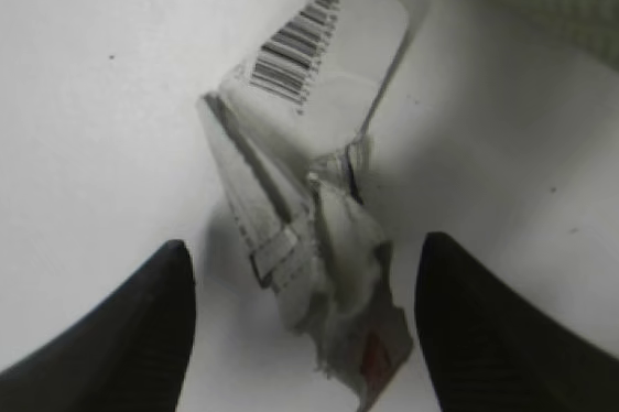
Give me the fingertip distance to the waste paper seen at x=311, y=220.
Approximately 0.7 in.
